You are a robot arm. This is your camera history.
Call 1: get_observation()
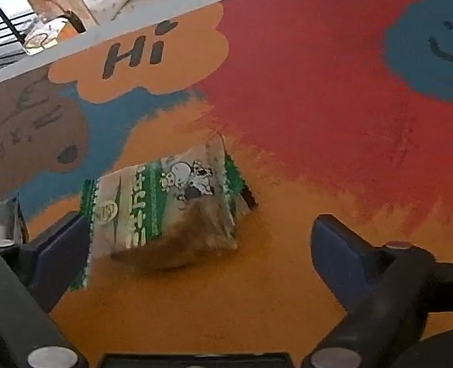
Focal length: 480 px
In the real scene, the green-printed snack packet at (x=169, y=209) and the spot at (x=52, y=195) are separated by 10.8cm, point to point.
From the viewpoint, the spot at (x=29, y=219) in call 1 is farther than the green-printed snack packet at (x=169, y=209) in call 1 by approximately 7.0cm.
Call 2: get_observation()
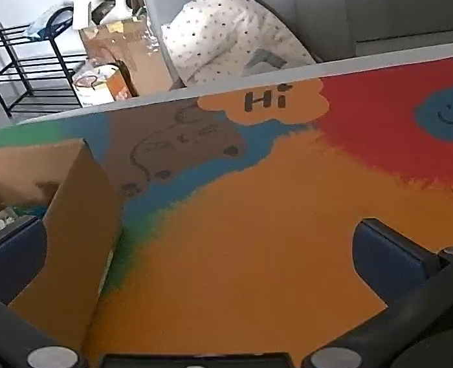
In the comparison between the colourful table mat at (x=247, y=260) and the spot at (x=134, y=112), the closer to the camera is the colourful table mat at (x=247, y=260).
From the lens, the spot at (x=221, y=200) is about 45.0cm away.
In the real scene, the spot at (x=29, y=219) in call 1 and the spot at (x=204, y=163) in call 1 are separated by 12.3cm, point to point.
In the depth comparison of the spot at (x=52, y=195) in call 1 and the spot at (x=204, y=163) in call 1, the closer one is the spot at (x=204, y=163) in call 1.
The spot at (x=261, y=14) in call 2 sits 102.7cm from the camera.
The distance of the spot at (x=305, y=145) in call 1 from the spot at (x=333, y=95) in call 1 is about 3.2cm.
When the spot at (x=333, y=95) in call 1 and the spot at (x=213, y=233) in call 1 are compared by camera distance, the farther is the spot at (x=333, y=95) in call 1.
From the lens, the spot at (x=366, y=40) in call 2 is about 203.7cm away.
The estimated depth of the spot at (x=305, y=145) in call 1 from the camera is 21.9cm.
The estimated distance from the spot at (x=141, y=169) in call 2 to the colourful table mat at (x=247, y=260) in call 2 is 19.0cm.
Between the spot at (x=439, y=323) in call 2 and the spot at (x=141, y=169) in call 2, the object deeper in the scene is the spot at (x=141, y=169) in call 2.
